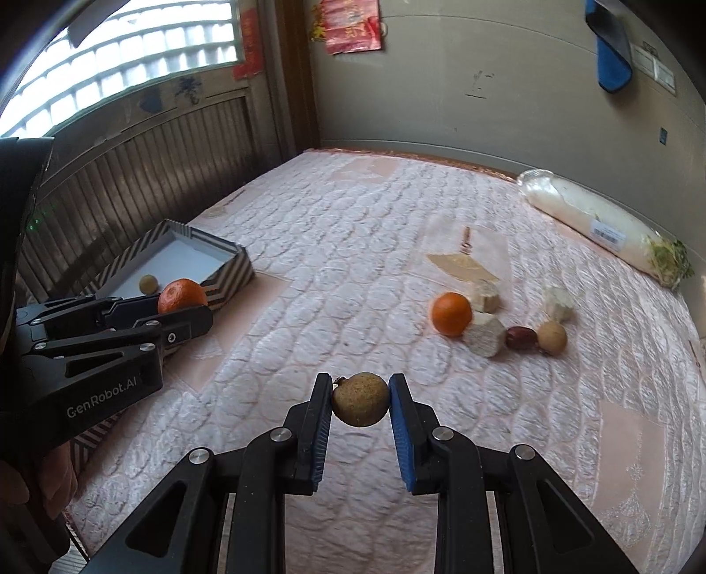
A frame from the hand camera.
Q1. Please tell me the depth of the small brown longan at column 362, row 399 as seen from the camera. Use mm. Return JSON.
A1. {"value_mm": 107}

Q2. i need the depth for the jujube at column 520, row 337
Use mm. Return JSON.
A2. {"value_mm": 177}

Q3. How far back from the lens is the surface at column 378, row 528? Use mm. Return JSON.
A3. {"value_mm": 116}

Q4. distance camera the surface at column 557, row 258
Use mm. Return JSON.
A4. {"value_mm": 261}

